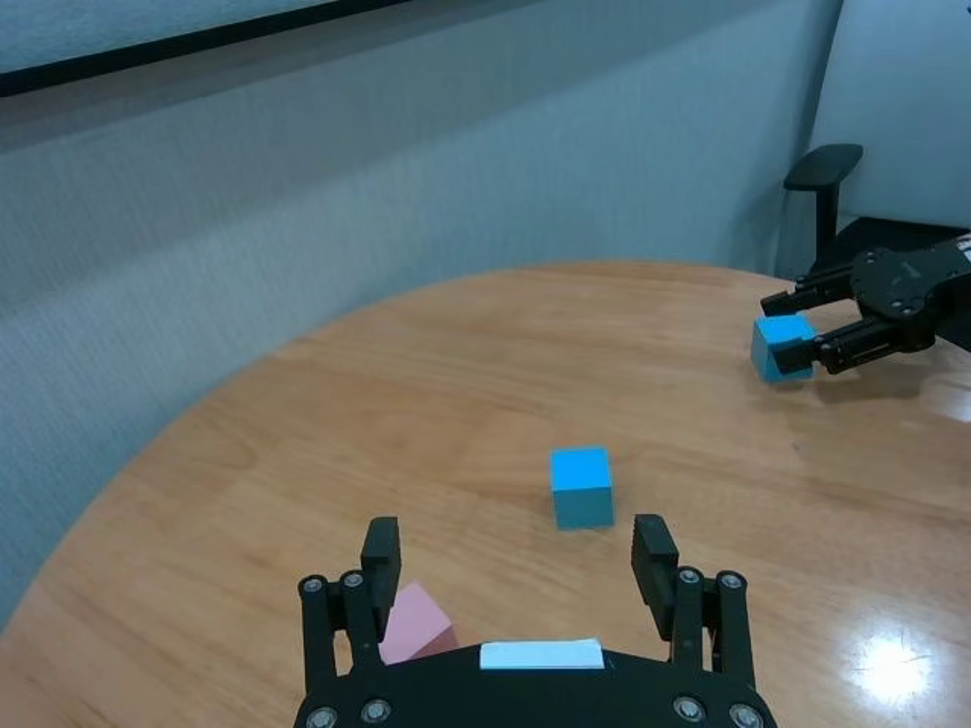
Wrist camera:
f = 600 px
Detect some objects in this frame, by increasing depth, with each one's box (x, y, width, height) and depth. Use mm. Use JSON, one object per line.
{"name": "pink block", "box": [379, 582, 79, 82], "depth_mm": 250}
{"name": "black office chair", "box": [784, 144, 187, 208], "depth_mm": 1066}

